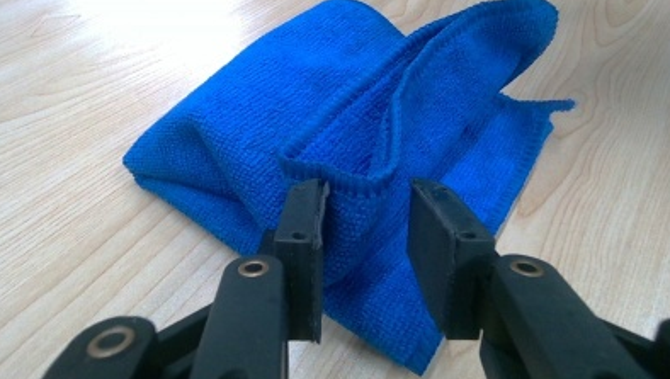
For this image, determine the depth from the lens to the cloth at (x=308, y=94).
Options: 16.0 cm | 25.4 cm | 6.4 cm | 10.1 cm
16.0 cm
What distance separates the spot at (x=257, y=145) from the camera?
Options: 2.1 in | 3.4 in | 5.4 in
5.4 in
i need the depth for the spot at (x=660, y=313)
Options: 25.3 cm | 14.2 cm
14.2 cm
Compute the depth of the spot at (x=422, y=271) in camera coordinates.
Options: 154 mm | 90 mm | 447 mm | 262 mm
90 mm
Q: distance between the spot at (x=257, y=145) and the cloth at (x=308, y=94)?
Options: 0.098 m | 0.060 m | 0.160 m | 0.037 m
0.037 m
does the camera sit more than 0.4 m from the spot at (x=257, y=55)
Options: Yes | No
No
